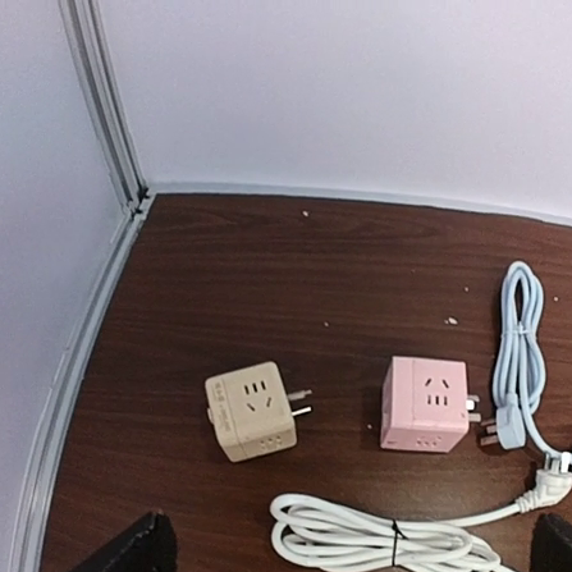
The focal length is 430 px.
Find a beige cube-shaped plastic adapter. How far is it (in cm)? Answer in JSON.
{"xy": [251, 410], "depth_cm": 30.1}
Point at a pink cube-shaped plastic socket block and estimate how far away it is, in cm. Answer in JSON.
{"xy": [426, 403], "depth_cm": 31.2}
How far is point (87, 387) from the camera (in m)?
0.356
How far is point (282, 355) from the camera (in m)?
0.394
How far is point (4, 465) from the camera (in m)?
0.274
